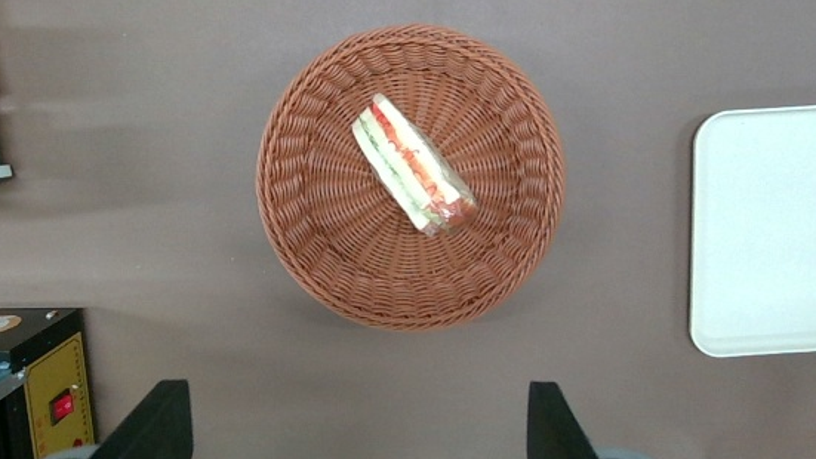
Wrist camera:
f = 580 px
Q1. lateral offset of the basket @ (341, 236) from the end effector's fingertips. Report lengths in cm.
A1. left by 5.4 cm

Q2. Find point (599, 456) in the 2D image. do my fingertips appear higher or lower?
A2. higher

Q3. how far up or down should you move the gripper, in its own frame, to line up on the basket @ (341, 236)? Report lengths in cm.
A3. down by 5.2 cm

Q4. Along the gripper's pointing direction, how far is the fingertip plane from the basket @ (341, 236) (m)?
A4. ~0.436 m

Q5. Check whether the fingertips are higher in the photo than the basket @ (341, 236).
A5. no

